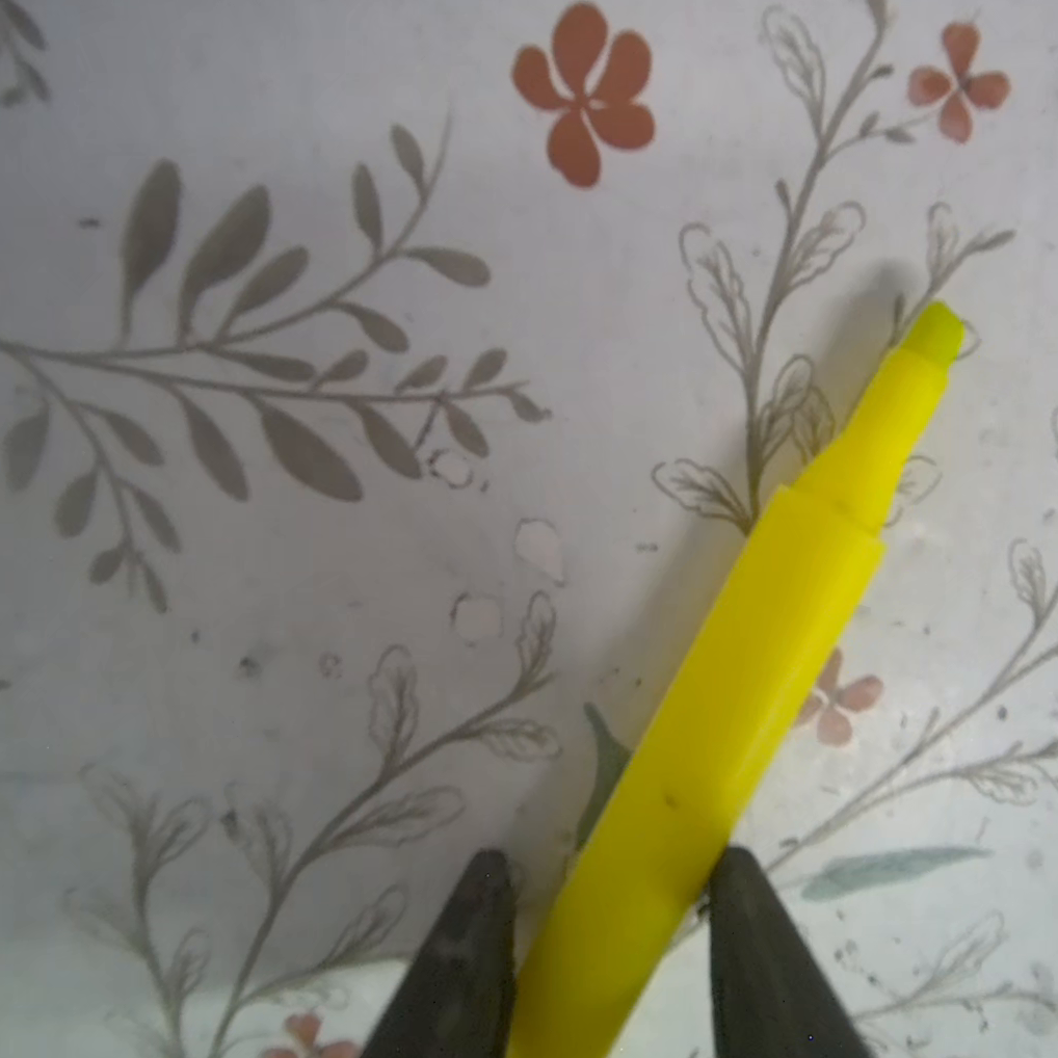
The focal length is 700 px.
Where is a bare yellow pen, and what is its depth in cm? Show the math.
Pixel: (799, 577)
Edge pixels: (671, 685), (780, 743)
Apparent size = sqrt((780 - 671)**2 + (743 - 685)**2) = 123 px
Actual size ~ 1.4 cm
Depth = focal length * actual size / apparent size = 700 * 1.4 / 123 = 8.0 cm
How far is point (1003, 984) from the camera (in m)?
0.107
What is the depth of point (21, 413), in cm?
7.6
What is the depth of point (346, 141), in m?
0.075
